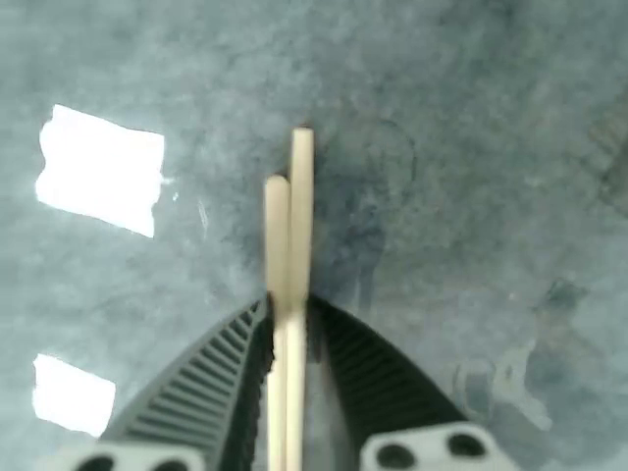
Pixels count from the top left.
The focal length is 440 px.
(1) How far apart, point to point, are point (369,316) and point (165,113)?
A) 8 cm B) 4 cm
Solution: A
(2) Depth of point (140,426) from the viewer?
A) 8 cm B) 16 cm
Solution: A
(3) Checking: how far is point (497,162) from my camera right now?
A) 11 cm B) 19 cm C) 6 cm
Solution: A
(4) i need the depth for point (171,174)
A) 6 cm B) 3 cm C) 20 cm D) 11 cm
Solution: D
